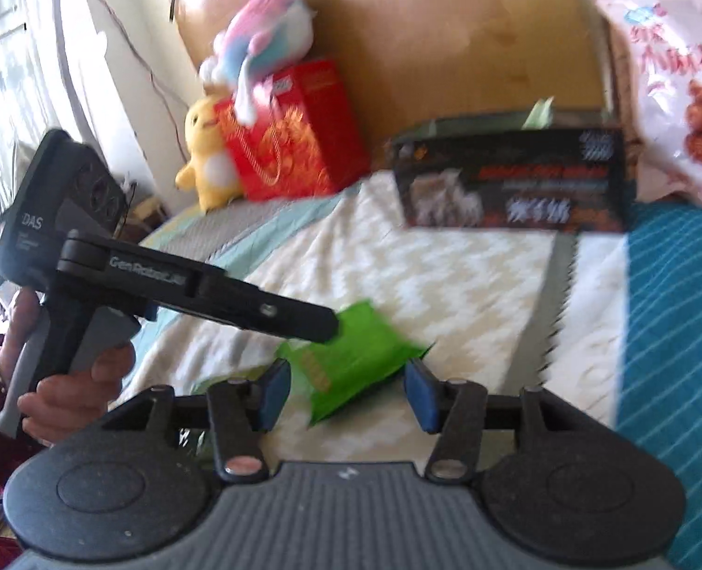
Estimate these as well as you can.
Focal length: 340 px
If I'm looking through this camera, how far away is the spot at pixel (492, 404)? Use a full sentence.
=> The camera sees the spot at pixel (492, 404) at a depth of 84 millimeters.
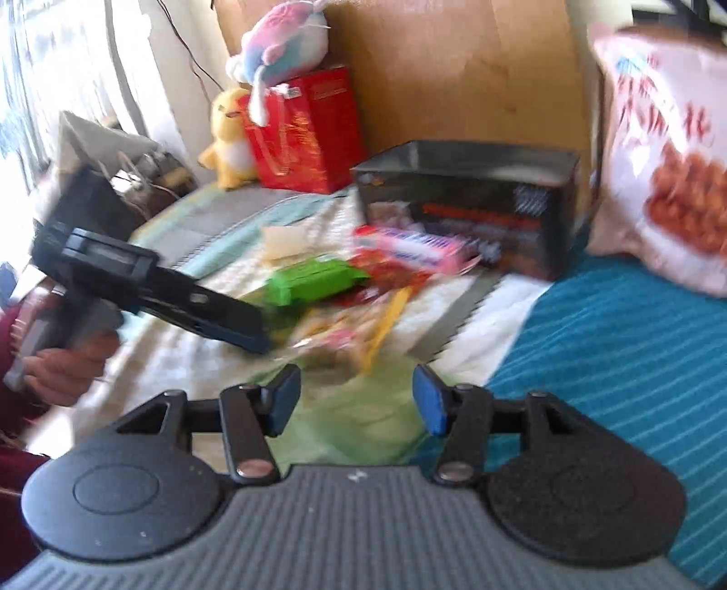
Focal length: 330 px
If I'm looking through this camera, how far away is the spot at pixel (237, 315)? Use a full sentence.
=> The camera sees the spot at pixel (237, 315) at a depth of 176 millimeters.
